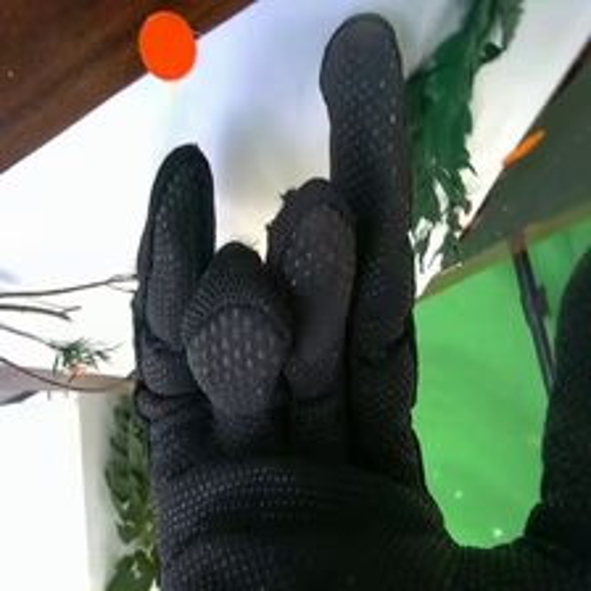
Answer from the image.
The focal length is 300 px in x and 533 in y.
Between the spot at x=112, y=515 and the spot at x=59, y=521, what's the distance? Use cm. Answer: 37.2 centimetres.
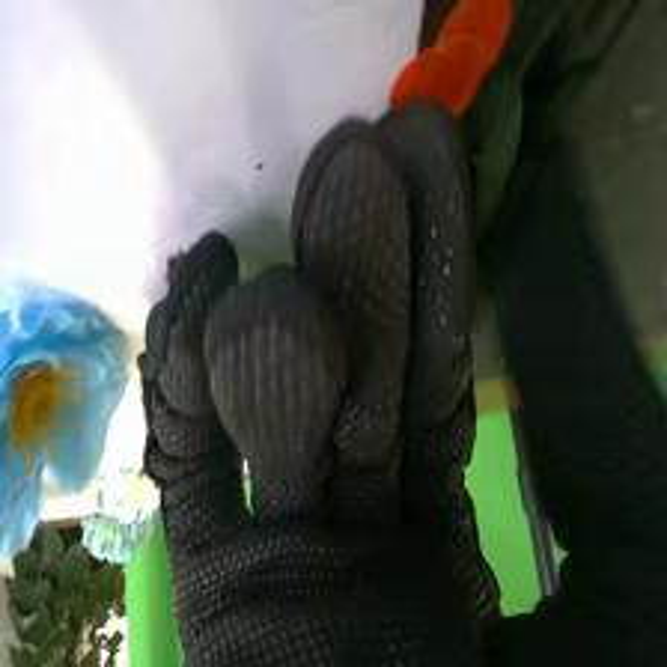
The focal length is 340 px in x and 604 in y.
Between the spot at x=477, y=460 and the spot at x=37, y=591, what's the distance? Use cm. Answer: 285.3 centimetres.
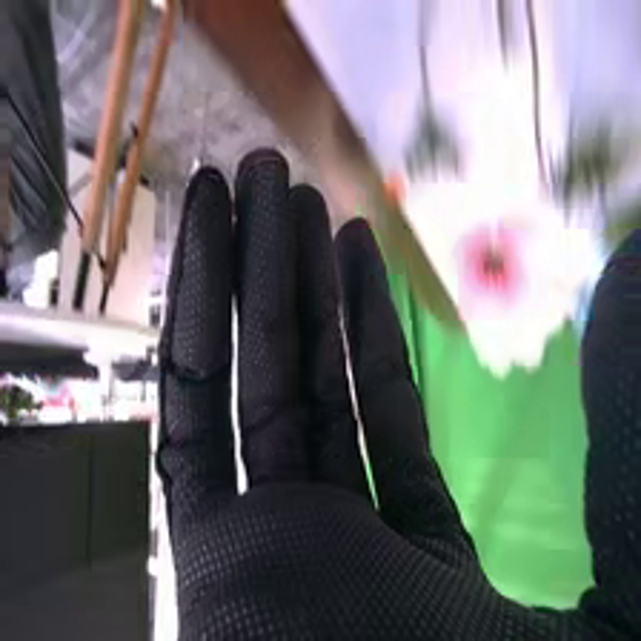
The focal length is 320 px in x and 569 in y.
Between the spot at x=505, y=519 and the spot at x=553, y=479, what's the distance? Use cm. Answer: 17.6 centimetres.
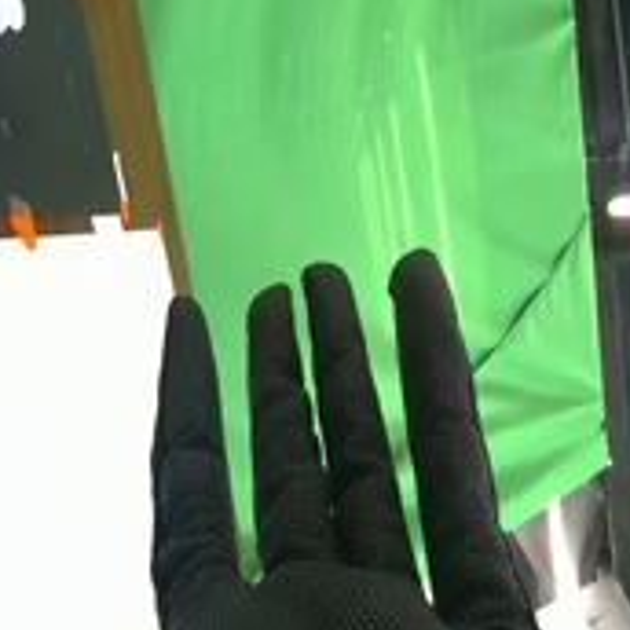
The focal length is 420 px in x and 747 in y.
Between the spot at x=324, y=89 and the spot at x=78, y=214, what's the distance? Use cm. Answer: 109.5 centimetres.
